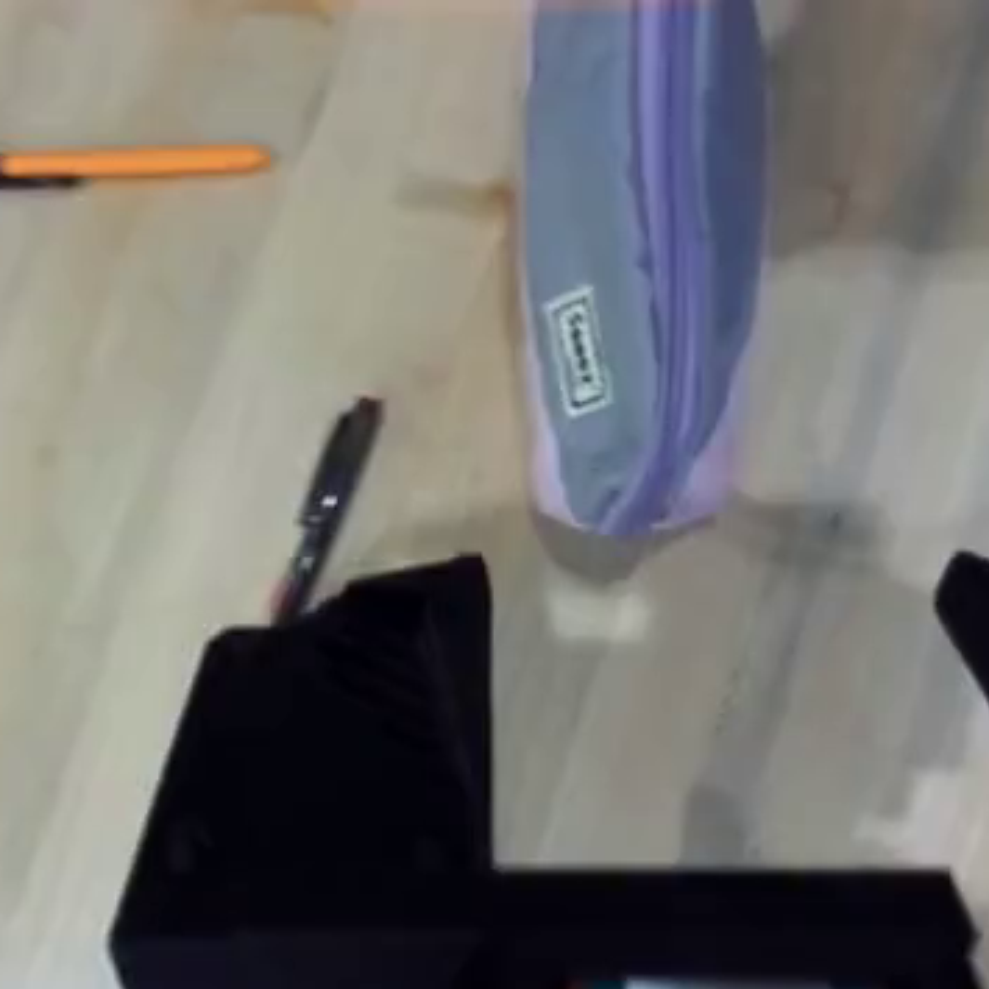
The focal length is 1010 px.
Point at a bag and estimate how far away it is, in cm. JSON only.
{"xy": [644, 107], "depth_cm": 29.6}
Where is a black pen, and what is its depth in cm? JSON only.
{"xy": [360, 422], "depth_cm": 39.0}
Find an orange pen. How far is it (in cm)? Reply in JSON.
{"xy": [62, 168], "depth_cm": 41.7}
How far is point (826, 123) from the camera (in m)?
0.385
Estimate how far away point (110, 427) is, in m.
0.409
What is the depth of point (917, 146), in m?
0.380
